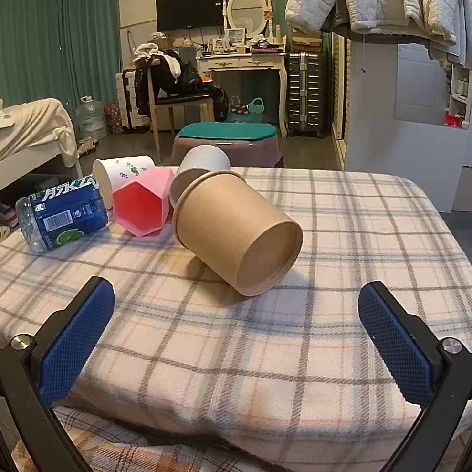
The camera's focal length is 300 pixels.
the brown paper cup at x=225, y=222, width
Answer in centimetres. Approx. 7.2 cm
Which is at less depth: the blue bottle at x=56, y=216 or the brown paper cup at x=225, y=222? The brown paper cup
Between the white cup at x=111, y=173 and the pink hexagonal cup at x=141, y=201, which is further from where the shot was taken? The white cup
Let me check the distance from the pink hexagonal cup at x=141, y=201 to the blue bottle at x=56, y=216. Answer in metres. Approx. 0.105 m
